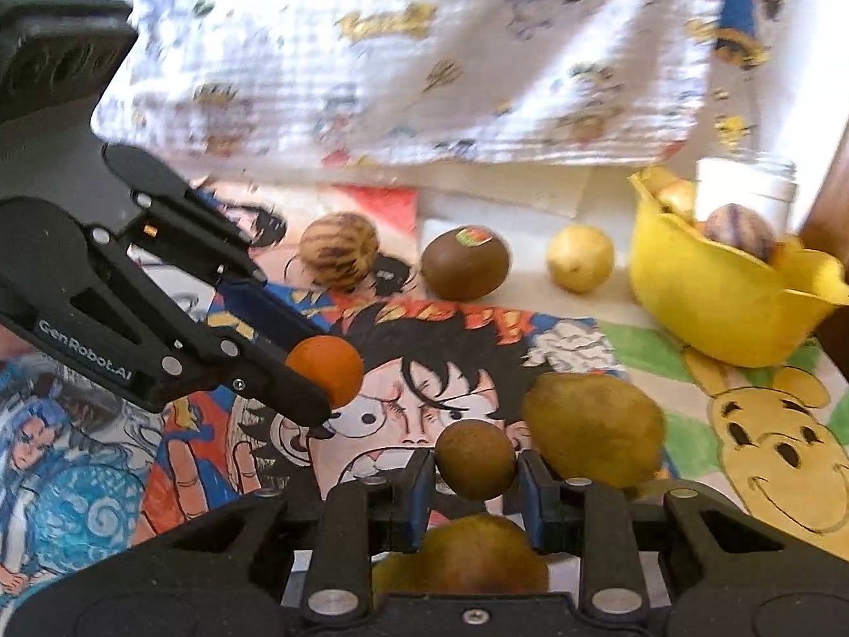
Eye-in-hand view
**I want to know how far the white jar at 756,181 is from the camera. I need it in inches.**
Around 11.1in.

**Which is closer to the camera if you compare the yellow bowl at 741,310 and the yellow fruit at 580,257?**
It looks like the yellow bowl is nearer.

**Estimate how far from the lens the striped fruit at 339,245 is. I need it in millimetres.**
Around 283mm.

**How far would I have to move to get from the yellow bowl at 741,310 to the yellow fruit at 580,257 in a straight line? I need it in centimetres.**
That's roughly 12.9cm.

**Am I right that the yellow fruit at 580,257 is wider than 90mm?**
no

